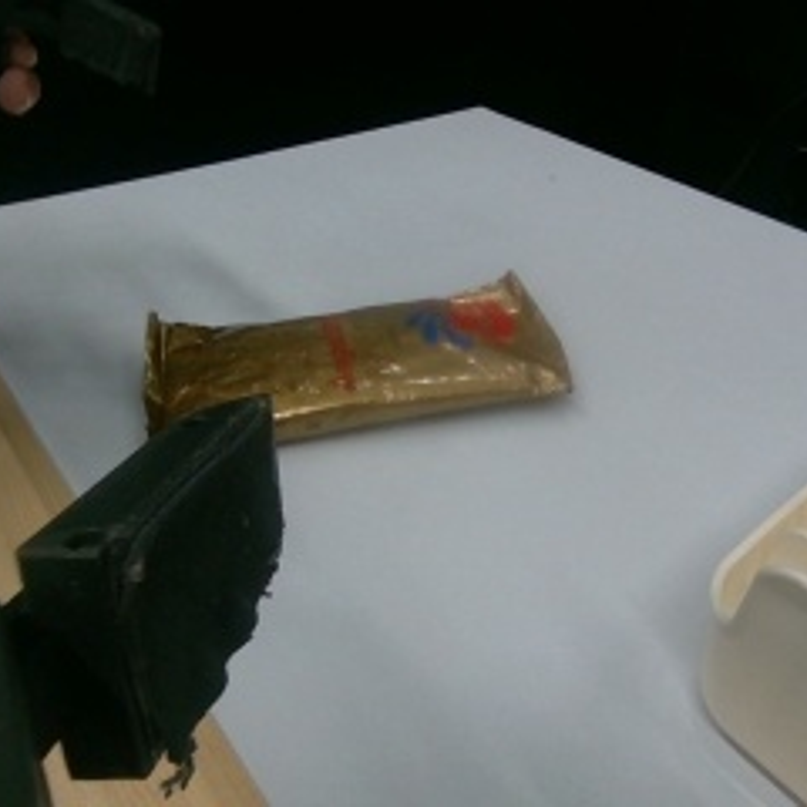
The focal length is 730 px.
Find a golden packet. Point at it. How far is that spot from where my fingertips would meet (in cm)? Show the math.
Where the fingertips would meet: pixel (560, 445), depth: about 11.2 cm
Golden packet: pixel (371, 364), depth: about 34.2 cm
Forward = object depth - fingertip depth = 34.2 - 11.2 = 23.0 cm
Right of the fingertips: about -7.0 cm
Down from the fingertips: about -2.4 cm
Straight-line distance = sqrt(forward^2 + right^2 + down^2) = sqrt(23.0^2 + (-7.0)^2 + (-2.4)^2) = 24.2 cm
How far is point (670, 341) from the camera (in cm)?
41.6
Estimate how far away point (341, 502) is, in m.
0.305
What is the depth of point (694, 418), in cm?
36.1
